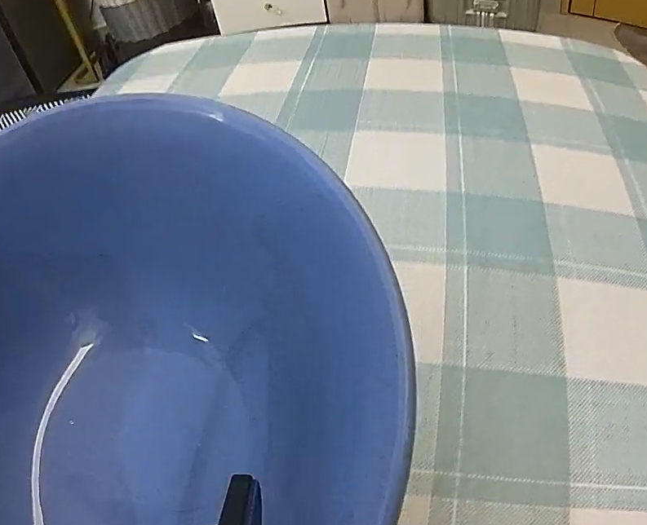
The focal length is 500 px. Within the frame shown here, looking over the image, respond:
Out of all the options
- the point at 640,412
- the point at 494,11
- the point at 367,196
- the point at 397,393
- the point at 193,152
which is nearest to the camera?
the point at 397,393

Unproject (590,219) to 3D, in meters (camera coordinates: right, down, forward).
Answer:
(0.215, -0.044, 0.368)

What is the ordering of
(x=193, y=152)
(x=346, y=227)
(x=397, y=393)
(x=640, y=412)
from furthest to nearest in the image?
(x=640, y=412), (x=193, y=152), (x=346, y=227), (x=397, y=393)

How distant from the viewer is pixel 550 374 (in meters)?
0.285

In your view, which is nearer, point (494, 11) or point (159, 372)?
point (159, 372)

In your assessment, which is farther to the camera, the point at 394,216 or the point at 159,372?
the point at 394,216

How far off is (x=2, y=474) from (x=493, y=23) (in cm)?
181.1

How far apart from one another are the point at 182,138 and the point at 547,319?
0.261 meters

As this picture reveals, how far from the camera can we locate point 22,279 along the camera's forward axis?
0.548 ft

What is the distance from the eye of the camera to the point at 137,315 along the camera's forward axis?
18.5cm

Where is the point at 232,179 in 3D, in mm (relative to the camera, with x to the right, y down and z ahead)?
(-27, -25, 148)

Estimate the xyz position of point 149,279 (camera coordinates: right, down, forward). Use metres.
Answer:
(-0.065, 0.005, 0.181)

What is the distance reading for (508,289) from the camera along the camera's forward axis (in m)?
0.330

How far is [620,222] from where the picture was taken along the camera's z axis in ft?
1.196

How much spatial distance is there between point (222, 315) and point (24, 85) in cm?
220.2

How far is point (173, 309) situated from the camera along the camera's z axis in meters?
0.183

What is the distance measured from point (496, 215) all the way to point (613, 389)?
16.1 centimetres

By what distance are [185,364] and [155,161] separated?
0.252ft

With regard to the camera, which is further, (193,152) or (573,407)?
(573,407)

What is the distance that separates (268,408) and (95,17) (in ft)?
7.107

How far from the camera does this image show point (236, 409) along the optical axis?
17.0cm

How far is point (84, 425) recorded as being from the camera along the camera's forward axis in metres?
0.172

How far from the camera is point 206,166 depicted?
152 millimetres
